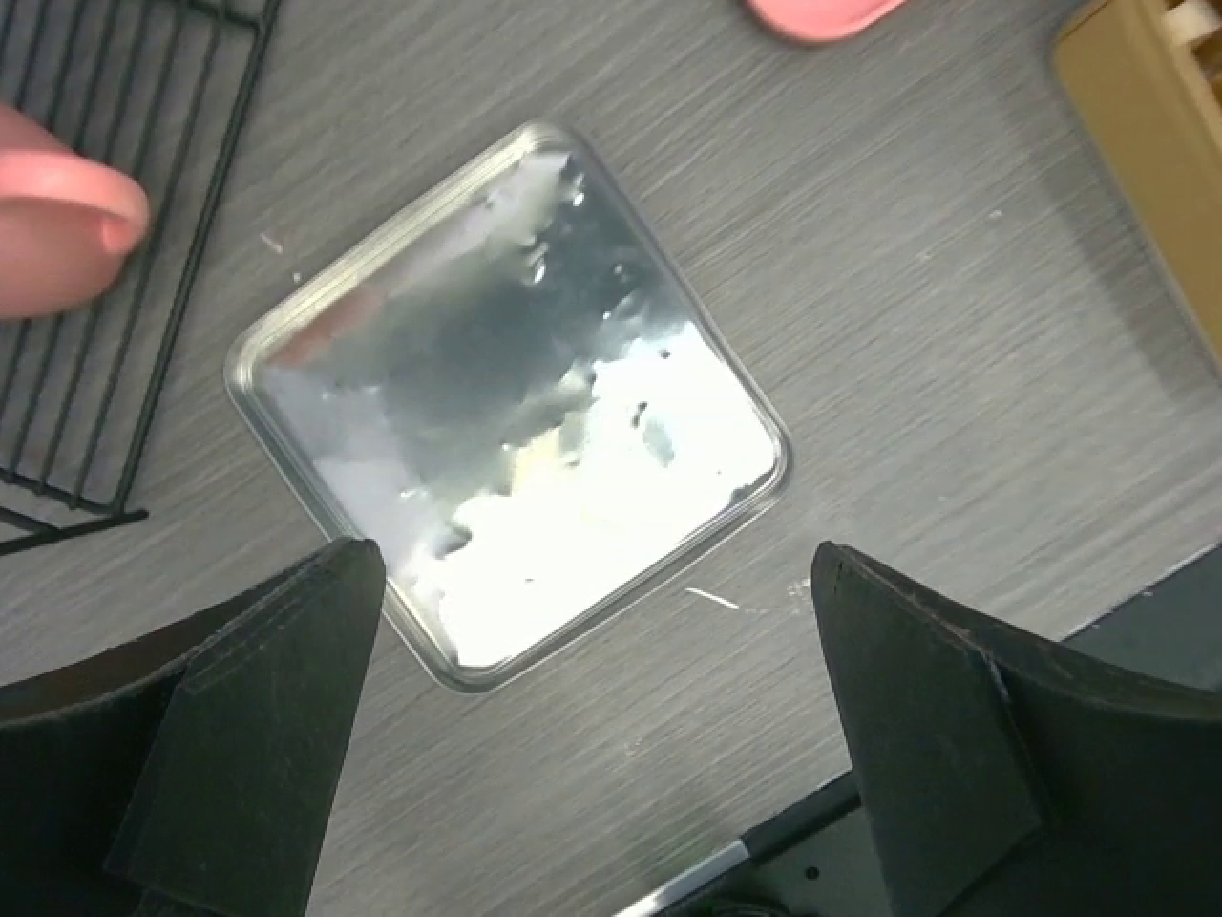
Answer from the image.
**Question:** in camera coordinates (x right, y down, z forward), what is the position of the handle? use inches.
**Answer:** (-6.4, -3.3, 8.4)

